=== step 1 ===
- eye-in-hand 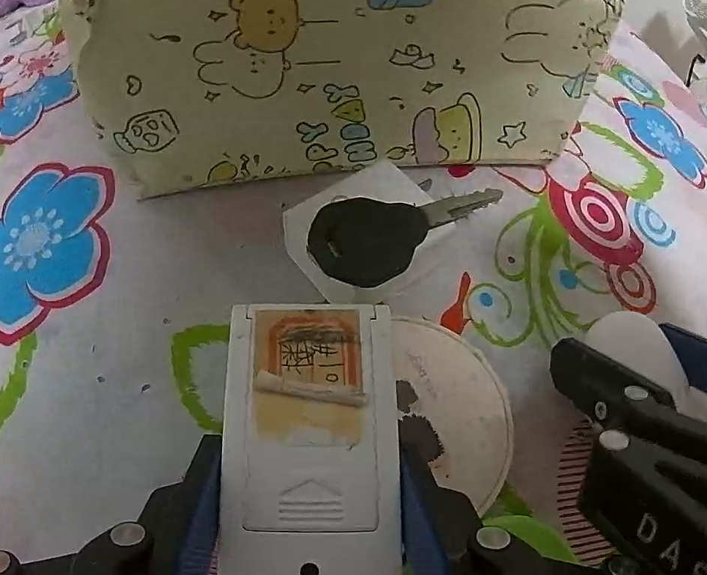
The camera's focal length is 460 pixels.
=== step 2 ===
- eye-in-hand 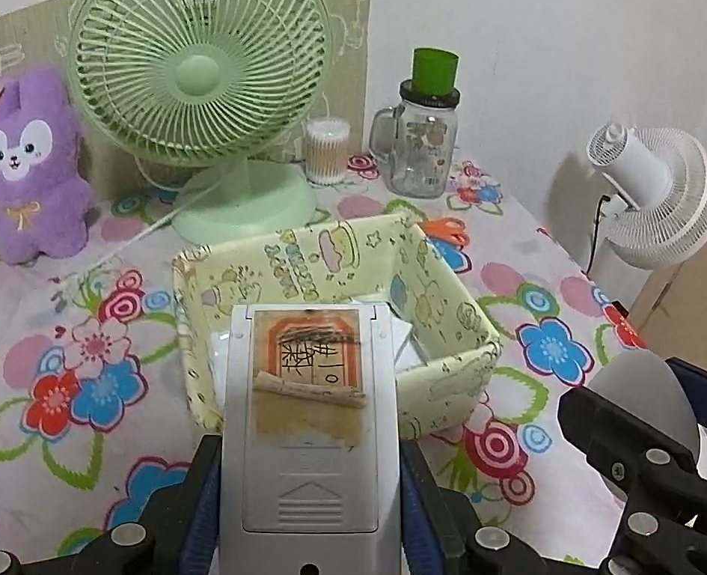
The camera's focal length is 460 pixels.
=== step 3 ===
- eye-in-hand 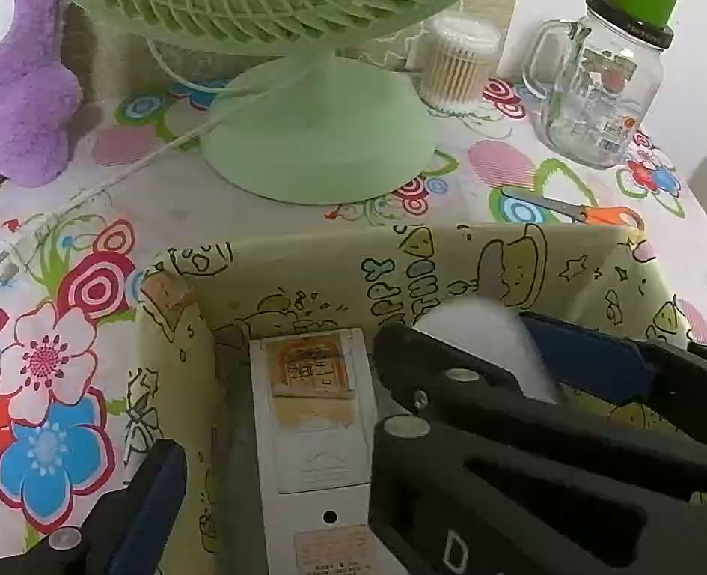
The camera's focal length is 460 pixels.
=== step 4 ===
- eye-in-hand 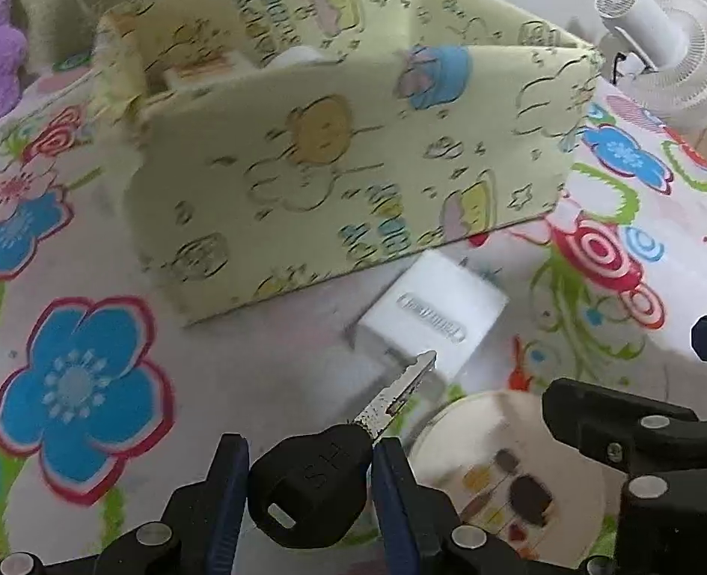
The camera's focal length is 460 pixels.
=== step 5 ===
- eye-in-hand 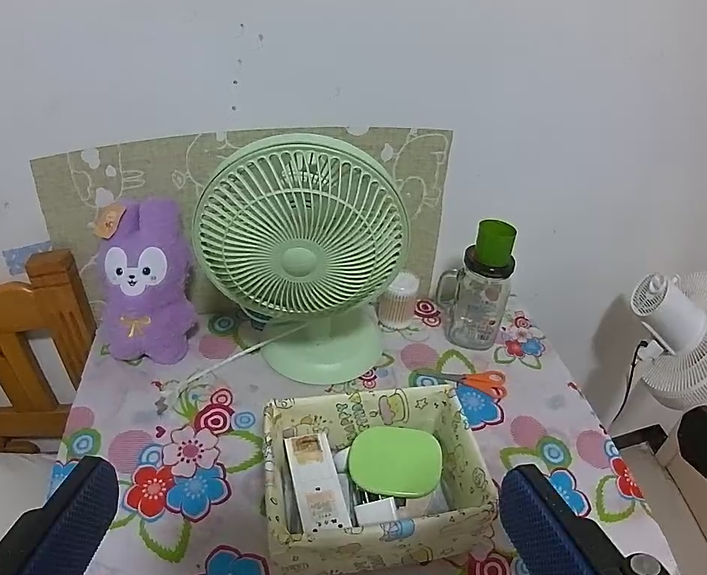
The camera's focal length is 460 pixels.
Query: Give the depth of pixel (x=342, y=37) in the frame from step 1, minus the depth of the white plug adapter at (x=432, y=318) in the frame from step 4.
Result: -29mm
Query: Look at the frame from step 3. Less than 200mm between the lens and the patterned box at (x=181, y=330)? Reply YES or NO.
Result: YES
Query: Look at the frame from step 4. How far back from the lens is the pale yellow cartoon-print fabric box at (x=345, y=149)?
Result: 140mm
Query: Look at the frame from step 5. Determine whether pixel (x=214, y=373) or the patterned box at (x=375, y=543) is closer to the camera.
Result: the patterned box at (x=375, y=543)
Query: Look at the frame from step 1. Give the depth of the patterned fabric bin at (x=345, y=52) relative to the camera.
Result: 135mm
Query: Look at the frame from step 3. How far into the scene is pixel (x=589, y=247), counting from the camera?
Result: 169mm
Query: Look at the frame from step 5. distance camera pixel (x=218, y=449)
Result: 492mm
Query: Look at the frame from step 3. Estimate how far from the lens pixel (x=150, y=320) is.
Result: 125mm
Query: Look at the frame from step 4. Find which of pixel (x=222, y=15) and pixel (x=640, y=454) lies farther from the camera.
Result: pixel (x=222, y=15)
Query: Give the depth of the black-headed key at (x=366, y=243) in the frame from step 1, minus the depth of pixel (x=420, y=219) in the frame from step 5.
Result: -560mm
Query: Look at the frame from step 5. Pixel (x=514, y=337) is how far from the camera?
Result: 696mm
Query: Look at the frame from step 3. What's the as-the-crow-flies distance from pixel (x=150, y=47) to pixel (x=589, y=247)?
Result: 359mm
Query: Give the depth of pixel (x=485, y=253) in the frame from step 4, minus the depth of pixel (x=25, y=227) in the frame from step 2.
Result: -202mm
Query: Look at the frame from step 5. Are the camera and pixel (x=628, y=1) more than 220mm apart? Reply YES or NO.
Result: YES
